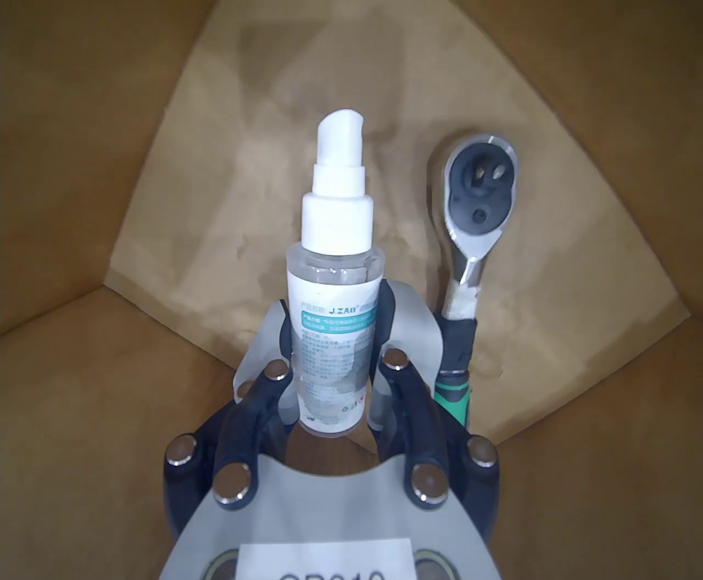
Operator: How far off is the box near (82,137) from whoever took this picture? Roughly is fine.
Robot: Approximately 8 cm.
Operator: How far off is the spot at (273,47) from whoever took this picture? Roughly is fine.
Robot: Approximately 10 cm.
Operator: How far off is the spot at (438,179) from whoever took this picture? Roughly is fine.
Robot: Approximately 11 cm.
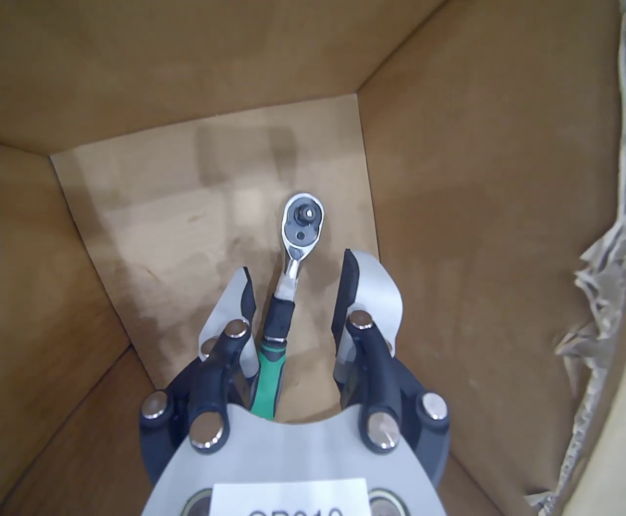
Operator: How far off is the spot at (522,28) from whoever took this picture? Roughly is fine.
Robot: Approximately 7 cm.
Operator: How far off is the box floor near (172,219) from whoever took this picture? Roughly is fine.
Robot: Approximately 17 cm.
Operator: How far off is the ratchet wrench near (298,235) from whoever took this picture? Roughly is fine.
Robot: Approximately 18 cm.
